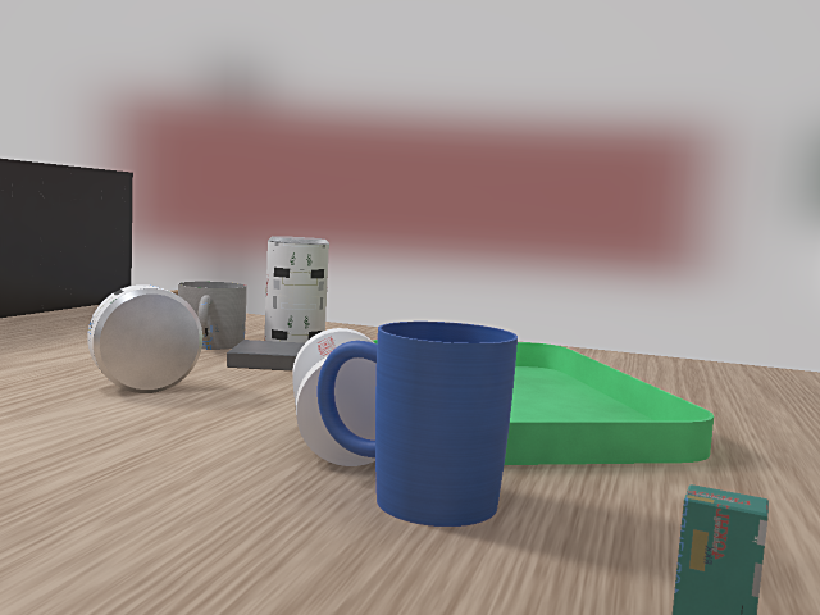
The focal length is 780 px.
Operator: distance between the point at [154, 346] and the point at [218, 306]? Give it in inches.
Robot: 8.2
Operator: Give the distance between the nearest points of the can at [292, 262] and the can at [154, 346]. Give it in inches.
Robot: 6.6
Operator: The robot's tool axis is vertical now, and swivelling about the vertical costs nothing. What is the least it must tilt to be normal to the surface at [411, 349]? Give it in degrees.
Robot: 90
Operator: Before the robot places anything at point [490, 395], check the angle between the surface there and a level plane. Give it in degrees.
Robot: 89
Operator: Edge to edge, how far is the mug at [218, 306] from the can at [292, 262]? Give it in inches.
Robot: 0.9
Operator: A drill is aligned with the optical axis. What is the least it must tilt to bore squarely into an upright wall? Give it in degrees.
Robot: 7
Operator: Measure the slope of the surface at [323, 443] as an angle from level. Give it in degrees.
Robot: 90
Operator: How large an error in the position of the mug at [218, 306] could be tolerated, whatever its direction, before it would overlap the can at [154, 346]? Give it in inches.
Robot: 4.7
